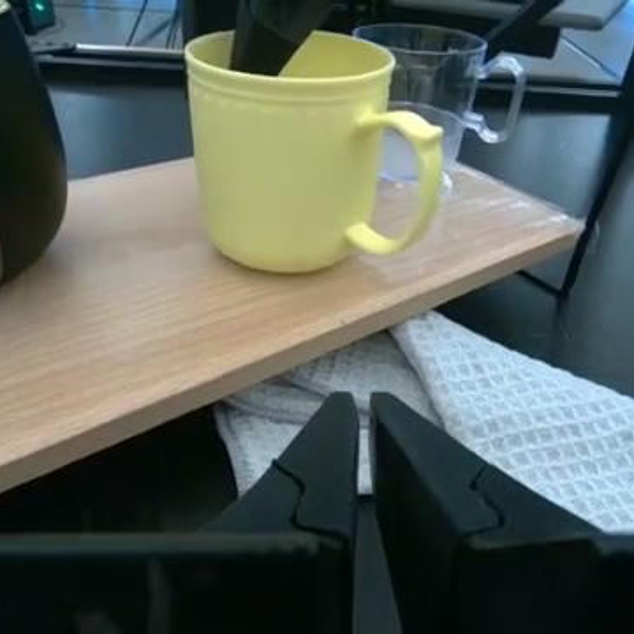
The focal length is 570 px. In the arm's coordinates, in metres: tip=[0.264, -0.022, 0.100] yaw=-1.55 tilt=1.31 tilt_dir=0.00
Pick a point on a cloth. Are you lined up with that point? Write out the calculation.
Cloth: pixel (620, 465)
Where the gripper would land if lowered straight down: (334, 606)
Offset right in the image ~ 0.114 m
Offset up in the image ~ 0.070 m
Image right, in the arm's axes = (cos(yaw), sin(yaw)) = (cos(-1.55), sin(-1.55)) = (0.021, -1.000)
Image up, in the arm's axes = (-sin(yaw), cos(yaw)) = (1.000, 0.021)
Move = offset right * image right + offset up * image up = 0.114 * (0.021, -1.000) + 0.070 * (1.000, 0.021) = (0.072, -0.113) m
Target = tip + move = (0.264, -0.022) + (0.072, -0.113) = (0.336, -0.135) m
Distance to move = sqrt(0.072**2 + (-0.113)**2) = 0.134 m
Lined up (within 0.02 m)? 0.134 >= 0.02, so no
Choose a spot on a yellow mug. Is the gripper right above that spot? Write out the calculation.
Yellow mug: pixel (289, 129)
Where the gripper would land if lowered straight down: (334, 606)
Offset right in the image ~ -0.020 m
Offset up in the image ~ 0.146 m
Image right, in the arm's axes = (cos(yaw), sin(yaw)) = (cos(-1.55), sin(-1.55)) = (0.021, -1.000)
Image up, in the arm's axes = (-sin(yaw), cos(yaw)) = (1.000, 0.021)
Move = offset right * image right + offset up * image up = -0.020 * (0.021, -1.000) + 0.146 * (1.000, 0.021) = (0.146, 0.023) m
Target = tip + move = (0.264, -0.022) + (0.146, 0.023) = (0.410, 0.001) m
Distance to move = sqrt(0.146**2 + 0.023**2) = 0.148 m
Lined up (within 0.02 m)? 0.148 >= 0.02, so no
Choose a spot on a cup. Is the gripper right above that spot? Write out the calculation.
Cup: pixel (430, 73)
Where the gripper would land if lowered straight down: (334, 606)
Offset right in the image ~ 0.050 m
Offset up in the image ~ 0.238 m
Image right, in the arm's axes = (cos(yaw), sin(yaw)) = (cos(-1.55), sin(-1.55)) = (0.021, -1.000)
Image up, in the arm's axes = (-sin(yaw), cos(yaw)) = (1.000, 0.021)
Move = offset right * image right + offset up * image up = 0.050 * (0.021, -1.000) + 0.238 * (1.000, 0.021) = (0.239, -0.045) m
Target = tip + move = (0.264, -0.022) + (0.239, -0.045) = (0.503, -0.067) m
Distance to move = sqrt(0.239**2 + (-0.045)**2) = 0.243 m
Lined up (within 0.02 m)? 0.243 >= 0.02, so no
